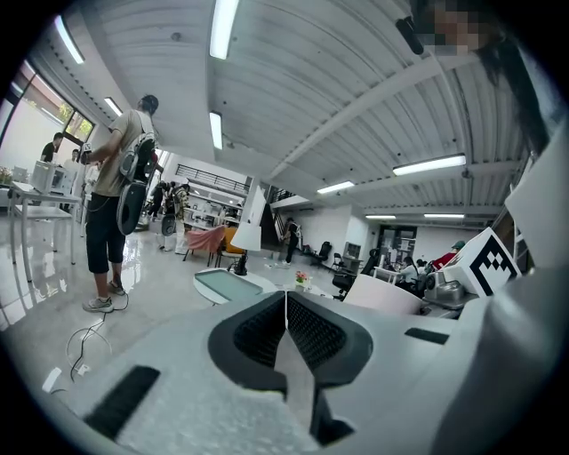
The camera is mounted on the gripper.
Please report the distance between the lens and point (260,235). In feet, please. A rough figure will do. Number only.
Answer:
3
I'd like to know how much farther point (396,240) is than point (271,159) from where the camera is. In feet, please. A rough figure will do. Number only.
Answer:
5
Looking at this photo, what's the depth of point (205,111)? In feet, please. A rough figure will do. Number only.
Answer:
6
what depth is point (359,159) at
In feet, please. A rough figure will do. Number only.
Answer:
8
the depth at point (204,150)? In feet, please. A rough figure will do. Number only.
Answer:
11
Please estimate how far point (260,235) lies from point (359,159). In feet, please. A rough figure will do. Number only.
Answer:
9
